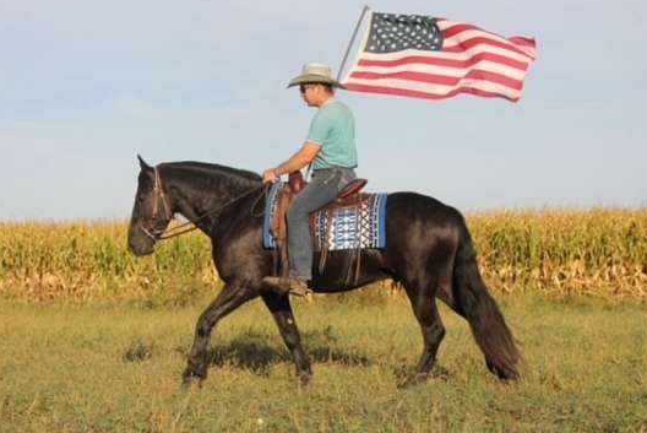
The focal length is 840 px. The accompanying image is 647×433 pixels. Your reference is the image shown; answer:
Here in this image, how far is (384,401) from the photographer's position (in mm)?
7682

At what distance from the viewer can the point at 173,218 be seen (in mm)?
9868

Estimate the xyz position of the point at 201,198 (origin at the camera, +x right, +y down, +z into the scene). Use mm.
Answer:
(-1407, -212, 9655)

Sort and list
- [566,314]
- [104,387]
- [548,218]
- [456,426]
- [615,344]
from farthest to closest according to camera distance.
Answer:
[548,218] > [566,314] > [615,344] > [104,387] > [456,426]

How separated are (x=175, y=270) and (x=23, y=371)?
10618mm

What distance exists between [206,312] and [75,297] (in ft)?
43.8

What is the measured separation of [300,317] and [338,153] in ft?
26.4

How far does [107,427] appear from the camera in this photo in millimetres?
6917

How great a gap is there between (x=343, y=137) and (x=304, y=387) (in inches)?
106

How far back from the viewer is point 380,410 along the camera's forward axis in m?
7.25

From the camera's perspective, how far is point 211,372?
9800 millimetres

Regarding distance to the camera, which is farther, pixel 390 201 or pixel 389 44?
pixel 389 44

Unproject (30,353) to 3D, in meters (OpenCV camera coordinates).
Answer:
(-4.03, 1.89, 11.52)

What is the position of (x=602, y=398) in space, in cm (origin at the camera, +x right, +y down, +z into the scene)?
(251, 163, 754)

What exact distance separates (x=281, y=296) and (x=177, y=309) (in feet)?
31.8

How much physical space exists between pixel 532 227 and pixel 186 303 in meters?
8.38

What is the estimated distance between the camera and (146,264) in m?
20.9

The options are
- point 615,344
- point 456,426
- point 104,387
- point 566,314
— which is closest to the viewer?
point 456,426

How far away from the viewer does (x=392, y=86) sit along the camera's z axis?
12239mm

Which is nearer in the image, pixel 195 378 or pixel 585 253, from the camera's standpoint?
pixel 195 378

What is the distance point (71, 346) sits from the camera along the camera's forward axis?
1271 centimetres

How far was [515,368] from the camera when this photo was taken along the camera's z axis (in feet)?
28.5

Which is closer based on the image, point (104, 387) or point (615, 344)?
point (104, 387)
